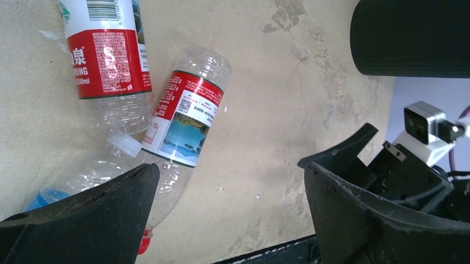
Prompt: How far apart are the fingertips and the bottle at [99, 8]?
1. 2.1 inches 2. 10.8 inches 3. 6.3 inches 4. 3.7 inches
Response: 3

